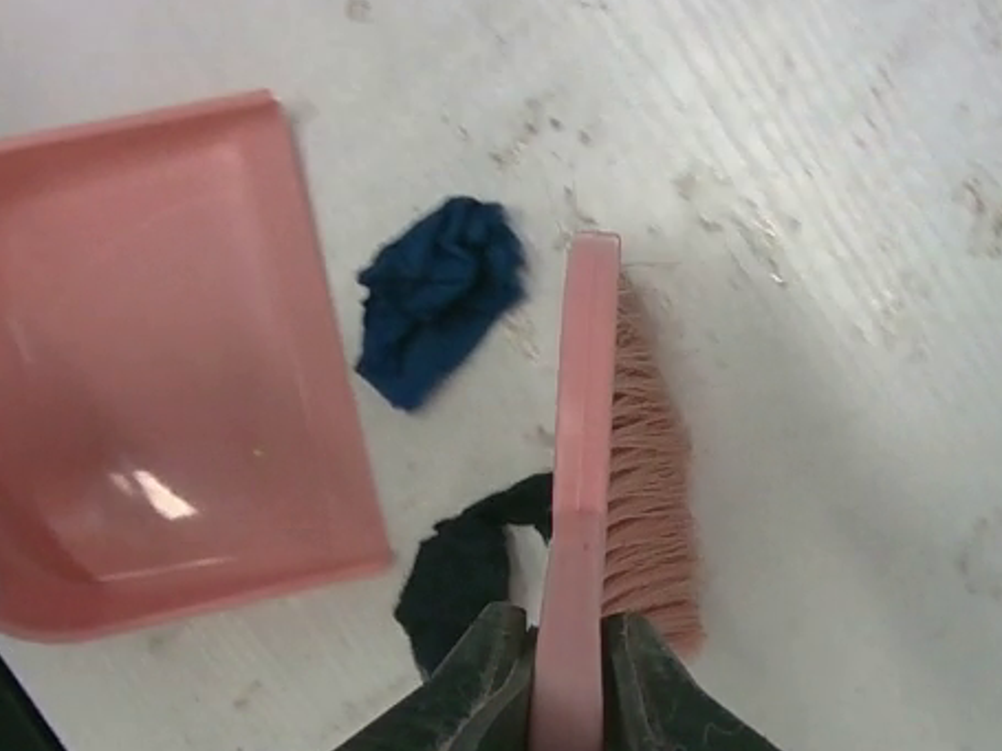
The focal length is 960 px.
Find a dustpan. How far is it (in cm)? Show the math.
Pixel: (97, 357)
Endpoints: (44, 132), (156, 619)
Size in the image = √((156 − 44)² + (619 − 132)²) = 500 px
Real size ≈ 15.2 cm
Depth = focal length × real size ÷ size in the image = 960 × 15.2 ÷ 500 = 29.2 cm
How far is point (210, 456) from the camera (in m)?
0.308
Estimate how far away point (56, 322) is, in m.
0.304
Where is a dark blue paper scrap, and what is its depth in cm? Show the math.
Pixel: (439, 296)
Endpoints: (360, 372), (507, 215)
Size in the image = √((507 − 360)² + (372 − 215)²) = 215 px
Real size ≈ 6.4 cm
Depth = focal length × real size ÷ size in the image = 960 × 6.4 ÷ 215 = 28.6 cm
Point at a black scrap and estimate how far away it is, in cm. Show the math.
Pixel: (467, 573)
Endpoints: (436, 523), (507, 596)
Size in the image = √((507 − 436)² + (596 − 523)²) = 102 px
Real size ≈ 3.2 cm
Depth = focal length × real size ÷ size in the image = 960 × 3.2 ÷ 102 = 30.1 cm
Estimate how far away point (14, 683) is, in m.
0.344
